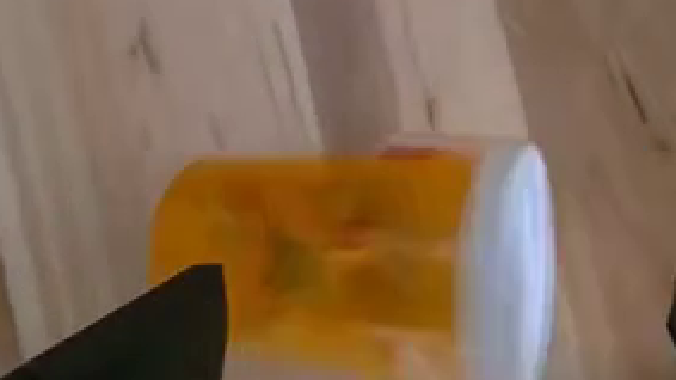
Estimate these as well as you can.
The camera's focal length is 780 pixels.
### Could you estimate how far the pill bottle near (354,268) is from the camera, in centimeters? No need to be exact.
roughly 13 cm

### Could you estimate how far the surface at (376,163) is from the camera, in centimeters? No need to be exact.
roughly 14 cm

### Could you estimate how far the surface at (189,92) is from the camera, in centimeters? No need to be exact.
roughly 18 cm

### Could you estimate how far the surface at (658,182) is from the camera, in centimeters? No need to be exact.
roughly 16 cm

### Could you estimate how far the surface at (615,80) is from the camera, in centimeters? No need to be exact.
roughly 16 cm

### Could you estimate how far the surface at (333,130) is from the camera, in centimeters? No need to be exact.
roughly 18 cm

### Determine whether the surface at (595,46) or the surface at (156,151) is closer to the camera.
the surface at (595,46)

